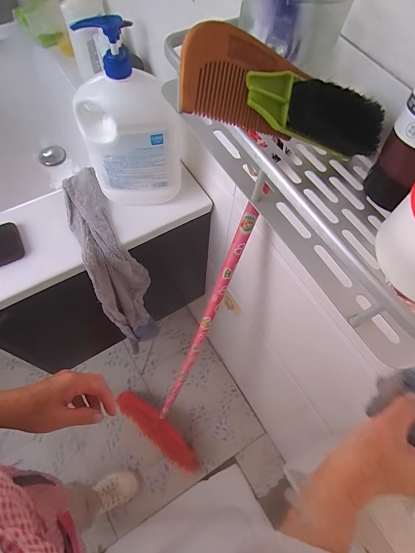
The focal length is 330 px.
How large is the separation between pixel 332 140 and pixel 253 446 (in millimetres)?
1231

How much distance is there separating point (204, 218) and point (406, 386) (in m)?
0.470

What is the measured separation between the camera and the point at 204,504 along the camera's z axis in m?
1.169

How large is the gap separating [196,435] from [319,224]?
1.235 meters

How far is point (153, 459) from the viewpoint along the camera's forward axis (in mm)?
1221

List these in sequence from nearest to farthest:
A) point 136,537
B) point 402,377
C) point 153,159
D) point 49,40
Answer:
1. point 402,377
2. point 153,159
3. point 49,40
4. point 136,537

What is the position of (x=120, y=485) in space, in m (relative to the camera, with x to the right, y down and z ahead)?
(-0.300, 0.719, 1.139)

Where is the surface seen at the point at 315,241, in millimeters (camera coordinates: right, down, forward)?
(77, -25, 236)

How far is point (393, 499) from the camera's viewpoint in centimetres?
34.9

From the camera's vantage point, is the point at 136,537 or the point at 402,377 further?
the point at 136,537

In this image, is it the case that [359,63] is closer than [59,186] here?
Yes

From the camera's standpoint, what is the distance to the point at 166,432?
116.8cm

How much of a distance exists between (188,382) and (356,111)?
4.013 ft

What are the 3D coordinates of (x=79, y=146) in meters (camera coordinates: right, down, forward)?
(-0.545, -0.555, 1.410)

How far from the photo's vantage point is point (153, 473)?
120.4cm

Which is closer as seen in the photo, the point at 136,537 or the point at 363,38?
the point at 363,38

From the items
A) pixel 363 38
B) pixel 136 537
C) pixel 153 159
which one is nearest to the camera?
pixel 363 38

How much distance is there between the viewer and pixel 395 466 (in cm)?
27.4

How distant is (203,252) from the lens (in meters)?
0.814

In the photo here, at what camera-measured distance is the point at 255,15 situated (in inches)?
9.62

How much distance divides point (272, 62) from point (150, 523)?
4.535 feet

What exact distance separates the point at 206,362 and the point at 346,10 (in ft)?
4.090

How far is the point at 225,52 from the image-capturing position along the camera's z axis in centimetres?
19.8
